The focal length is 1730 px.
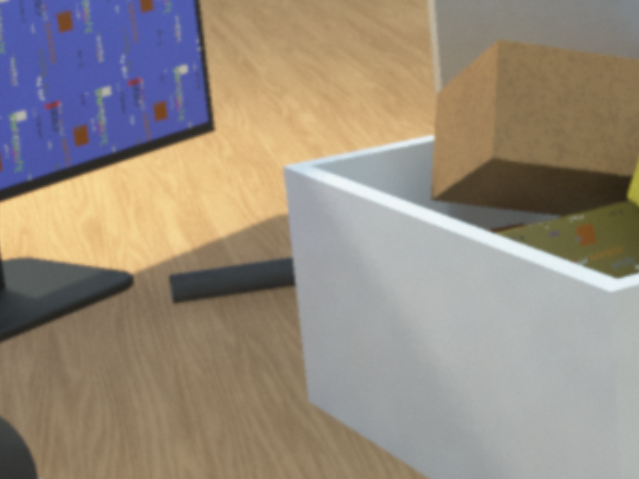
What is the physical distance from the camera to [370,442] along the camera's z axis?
113.3cm

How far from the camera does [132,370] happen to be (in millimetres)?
1321

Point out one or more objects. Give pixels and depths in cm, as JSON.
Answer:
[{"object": "box", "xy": [554, 127], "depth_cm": 106.5}]

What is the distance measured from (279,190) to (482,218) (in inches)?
24.23

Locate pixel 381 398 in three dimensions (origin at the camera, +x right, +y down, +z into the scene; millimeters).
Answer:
(40, 101, 1107)

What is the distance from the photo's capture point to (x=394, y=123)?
6.892 feet

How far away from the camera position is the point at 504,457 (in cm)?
97.4

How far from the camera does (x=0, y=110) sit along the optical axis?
4.922 feet

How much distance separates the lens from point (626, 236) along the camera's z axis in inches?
41.43

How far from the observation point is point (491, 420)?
3.212 ft

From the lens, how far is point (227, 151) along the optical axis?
2.04 metres

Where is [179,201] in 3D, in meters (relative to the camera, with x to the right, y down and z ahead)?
(-0.147, -0.040, 1.827)

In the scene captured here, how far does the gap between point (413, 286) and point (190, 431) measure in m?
0.23
